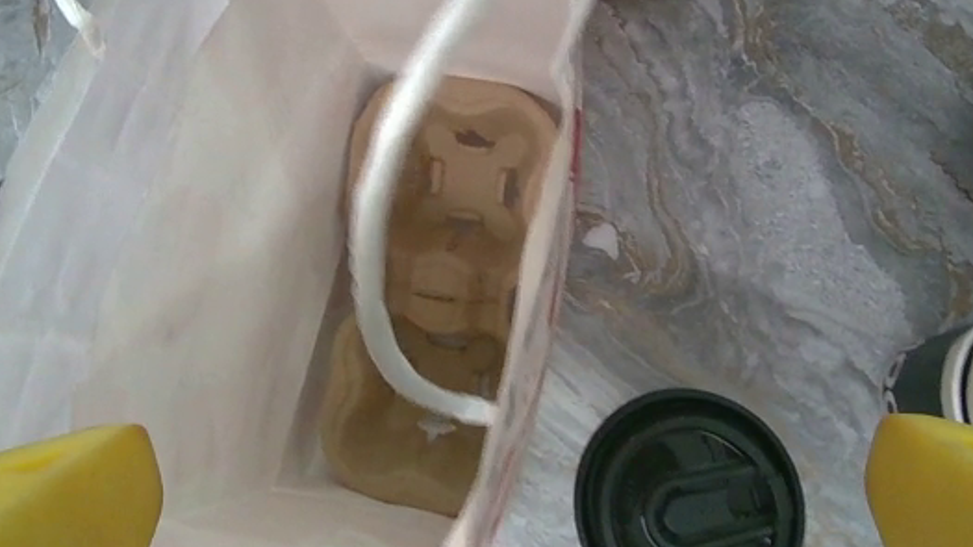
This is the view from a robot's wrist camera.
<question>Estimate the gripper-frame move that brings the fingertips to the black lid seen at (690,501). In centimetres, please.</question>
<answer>Right: 6.8 cm, then down: 15.1 cm, then forward: 12.3 cm</answer>
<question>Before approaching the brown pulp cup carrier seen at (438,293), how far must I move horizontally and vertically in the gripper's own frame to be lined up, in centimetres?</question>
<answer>Left: 3.4 cm, then down: 13.1 cm</answer>
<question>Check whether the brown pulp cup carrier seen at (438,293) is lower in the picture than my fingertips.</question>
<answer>No</answer>
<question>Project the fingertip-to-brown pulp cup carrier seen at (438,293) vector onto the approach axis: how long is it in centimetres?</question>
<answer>23.1 cm</answer>
